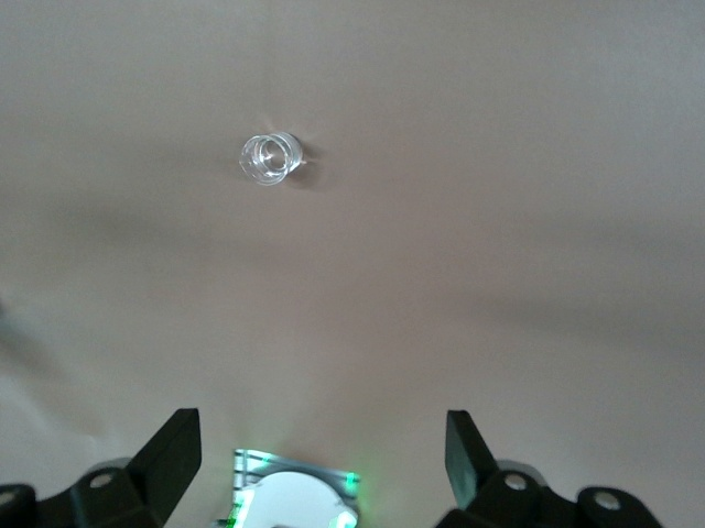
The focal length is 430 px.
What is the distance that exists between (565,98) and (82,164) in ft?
1.790

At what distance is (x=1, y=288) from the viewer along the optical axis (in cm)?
60.8

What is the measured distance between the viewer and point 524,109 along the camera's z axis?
41.5 cm

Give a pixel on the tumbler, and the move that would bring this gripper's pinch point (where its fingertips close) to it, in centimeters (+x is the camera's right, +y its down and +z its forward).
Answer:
(268, 161), offset (-8.7, -17.7, 31.1)

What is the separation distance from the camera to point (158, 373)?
621mm

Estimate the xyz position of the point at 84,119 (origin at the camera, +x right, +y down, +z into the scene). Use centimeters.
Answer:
(-31.6, -17.0, 49.1)

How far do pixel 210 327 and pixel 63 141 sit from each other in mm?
288

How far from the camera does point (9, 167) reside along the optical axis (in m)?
0.531

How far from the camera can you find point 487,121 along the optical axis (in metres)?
0.424

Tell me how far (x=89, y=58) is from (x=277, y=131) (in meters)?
0.222

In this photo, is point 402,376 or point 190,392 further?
point 190,392

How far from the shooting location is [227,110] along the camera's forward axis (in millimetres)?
461

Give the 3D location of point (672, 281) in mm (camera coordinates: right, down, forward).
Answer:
(342, 17, 455)

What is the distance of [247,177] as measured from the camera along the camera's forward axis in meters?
0.487

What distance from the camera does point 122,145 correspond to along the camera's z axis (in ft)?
1.627

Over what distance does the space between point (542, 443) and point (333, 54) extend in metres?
0.542

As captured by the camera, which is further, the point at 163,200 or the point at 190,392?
the point at 190,392
